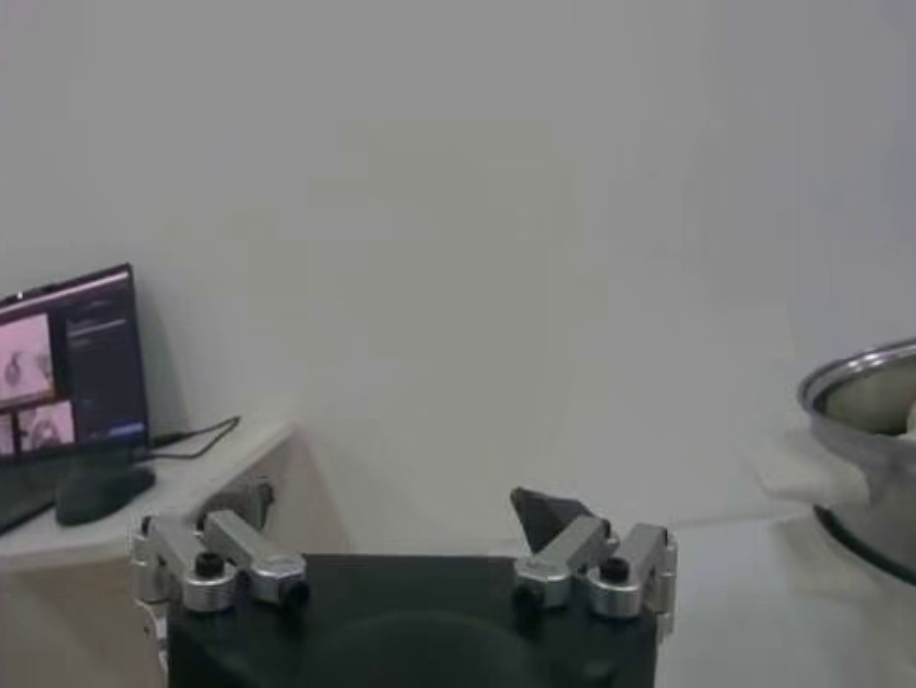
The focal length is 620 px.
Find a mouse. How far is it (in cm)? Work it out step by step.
Position in the image: (103, 492)
Endpoints: (54, 504), (154, 479)
Apparent size = √((154 − 54)² + (504 − 479)²) = 103 px
Actual size ≈ 9.6 cm
Depth = focal length × actual size / apparent size = 620 × 9.6 / 103 = 57.8 cm
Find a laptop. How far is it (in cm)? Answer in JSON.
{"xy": [42, 365], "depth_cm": 88.3}
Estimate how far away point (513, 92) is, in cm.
69.2
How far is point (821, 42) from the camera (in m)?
0.604
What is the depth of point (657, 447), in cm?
69.5
